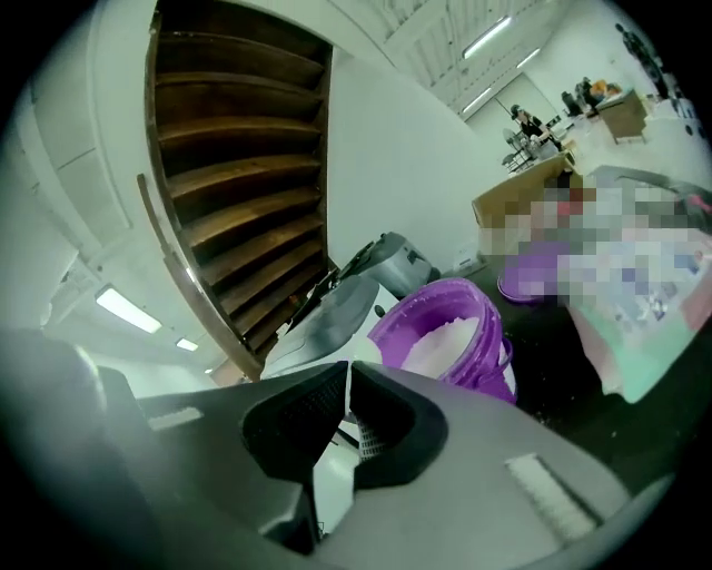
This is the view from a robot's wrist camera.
- Which one is more in the foreground, the point at (368, 231) or the point at (427, 165)?
- The point at (427, 165)
- Which one is more in the foreground, the point at (335, 209) or the point at (389, 151)?
- The point at (389, 151)
- Which one is more in the foreground, the point at (309, 377) or the point at (356, 223)?
- The point at (309, 377)
- Measure the straight-line distance from the point at (389, 151) to the point at (404, 374). No need to be exact.
- Around 144 cm
- What's the depth of the point at (404, 374) in this frame? No need to be exact.
- Around 9 cm
- The point at (309, 377) and the point at (335, 209): distance? No need to be exact.
- Around 170 cm
